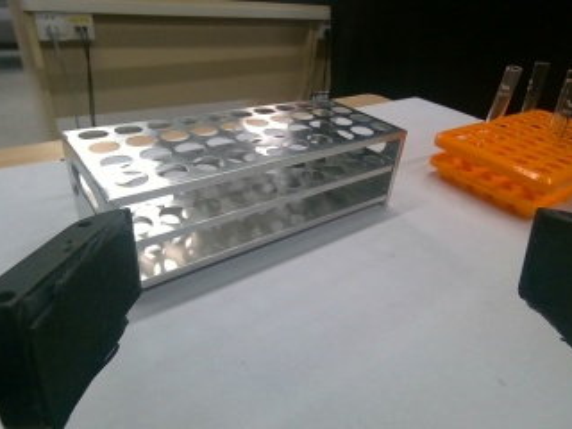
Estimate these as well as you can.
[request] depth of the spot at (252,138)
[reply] The spot at (252,138) sits about 28.1 cm away.
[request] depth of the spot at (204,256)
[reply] The spot at (204,256) sits about 25.8 cm away.
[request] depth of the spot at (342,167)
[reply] The spot at (342,167) sits about 31.5 cm away.
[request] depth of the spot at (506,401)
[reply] The spot at (506,401) sits about 20.2 cm away.
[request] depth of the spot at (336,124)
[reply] The spot at (336,124) sits about 32.6 cm away.
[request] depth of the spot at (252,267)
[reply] The spot at (252,267) sits about 27.4 cm away.
